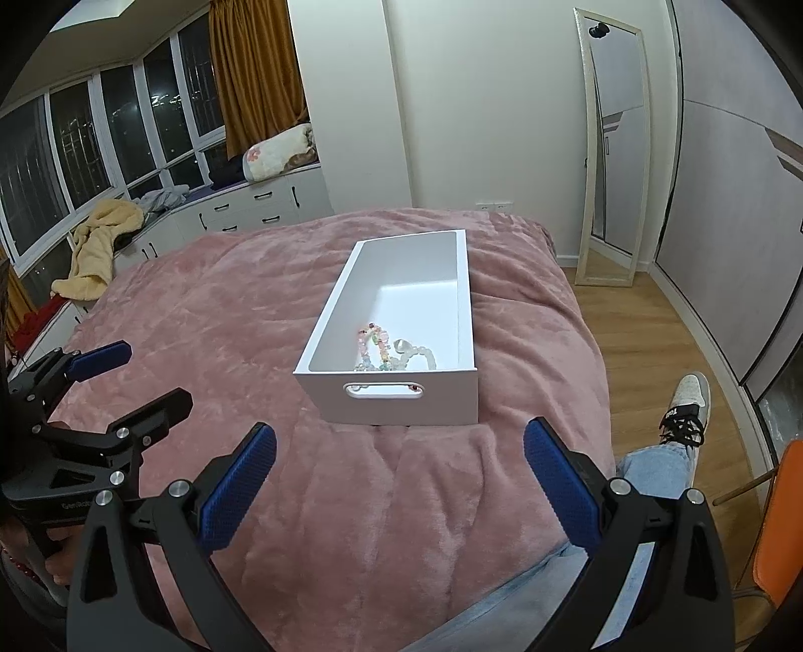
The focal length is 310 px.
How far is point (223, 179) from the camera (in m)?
1.651
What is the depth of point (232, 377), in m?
0.454
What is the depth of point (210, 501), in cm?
6.3
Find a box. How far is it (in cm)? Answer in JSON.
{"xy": [405, 284], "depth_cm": 53.8}
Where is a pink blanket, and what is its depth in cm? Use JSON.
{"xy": [369, 535], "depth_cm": 25.7}
